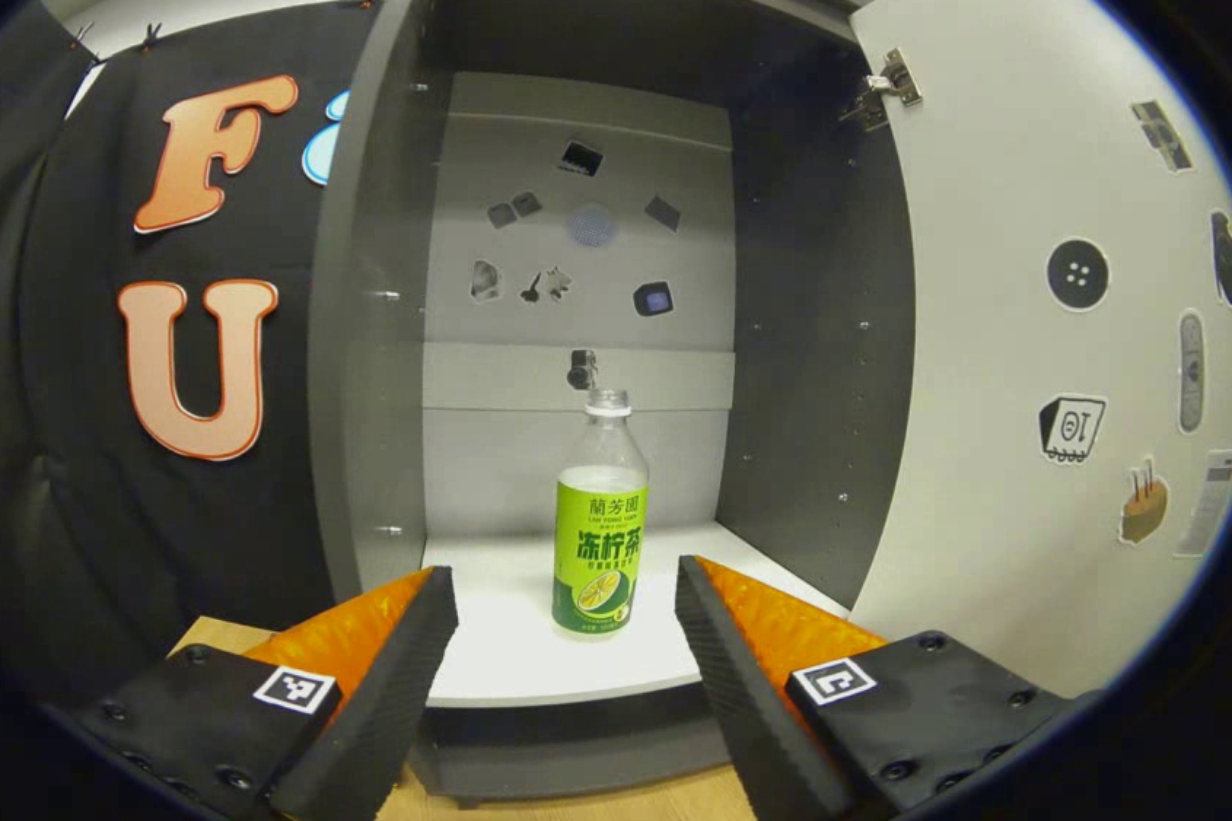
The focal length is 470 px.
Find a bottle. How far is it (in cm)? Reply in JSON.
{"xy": [602, 479], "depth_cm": 8.0}
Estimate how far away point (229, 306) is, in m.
0.159
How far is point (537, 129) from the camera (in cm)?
13.7
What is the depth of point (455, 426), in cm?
13.7
